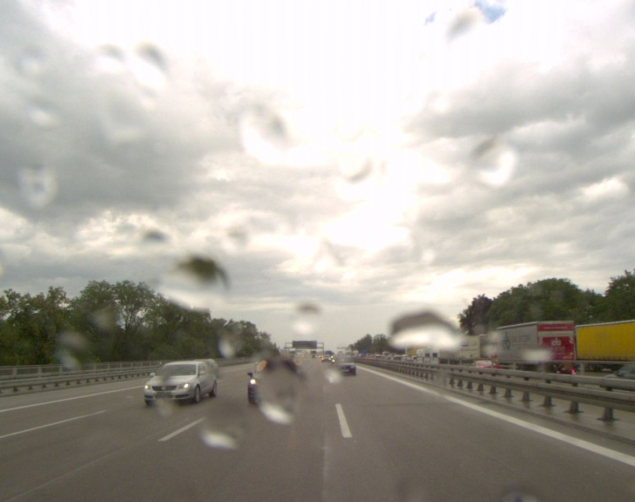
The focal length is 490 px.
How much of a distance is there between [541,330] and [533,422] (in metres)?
24.9

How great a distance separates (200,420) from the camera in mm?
12498

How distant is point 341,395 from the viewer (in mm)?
18864

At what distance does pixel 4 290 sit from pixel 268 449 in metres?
69.7

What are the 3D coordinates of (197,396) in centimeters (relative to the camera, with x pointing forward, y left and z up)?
(1617, 408, -495)

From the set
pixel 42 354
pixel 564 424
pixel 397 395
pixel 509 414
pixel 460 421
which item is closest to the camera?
pixel 564 424

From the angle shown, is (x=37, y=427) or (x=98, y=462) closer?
(x=98, y=462)

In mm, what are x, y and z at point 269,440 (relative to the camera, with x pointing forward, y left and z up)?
(9228, 947, -3738)

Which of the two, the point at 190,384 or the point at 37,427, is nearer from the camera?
the point at 37,427

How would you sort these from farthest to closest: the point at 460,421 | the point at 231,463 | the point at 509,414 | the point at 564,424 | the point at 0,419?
the point at 0,419
the point at 509,414
the point at 460,421
the point at 564,424
the point at 231,463

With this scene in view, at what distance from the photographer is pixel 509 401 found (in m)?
13.9

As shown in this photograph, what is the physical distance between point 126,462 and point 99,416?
24.4ft

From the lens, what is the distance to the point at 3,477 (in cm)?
678

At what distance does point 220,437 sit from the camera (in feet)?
31.4

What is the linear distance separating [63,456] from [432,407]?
9.61 meters

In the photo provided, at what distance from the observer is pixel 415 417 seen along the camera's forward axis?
1154 cm

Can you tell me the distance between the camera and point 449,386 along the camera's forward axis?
2021cm

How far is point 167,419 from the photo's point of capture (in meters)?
12.9

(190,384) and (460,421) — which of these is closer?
(460,421)

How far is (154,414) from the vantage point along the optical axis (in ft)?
46.1

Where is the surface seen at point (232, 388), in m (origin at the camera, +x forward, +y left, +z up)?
(24.55, 4.38, -7.08)

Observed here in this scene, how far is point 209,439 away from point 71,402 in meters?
12.7

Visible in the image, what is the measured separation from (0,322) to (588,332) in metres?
72.2
